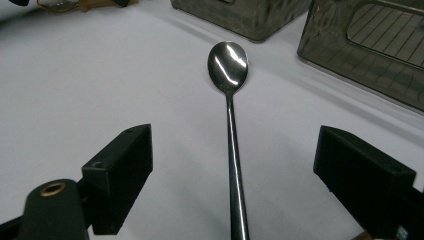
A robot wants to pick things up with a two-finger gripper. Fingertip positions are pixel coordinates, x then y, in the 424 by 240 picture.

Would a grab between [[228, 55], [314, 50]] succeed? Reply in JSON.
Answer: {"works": false, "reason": "finger_hits_object"}

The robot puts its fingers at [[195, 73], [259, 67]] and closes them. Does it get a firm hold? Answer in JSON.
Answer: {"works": true}

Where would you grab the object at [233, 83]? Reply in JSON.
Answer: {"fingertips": [[195, 71], [259, 69]]}

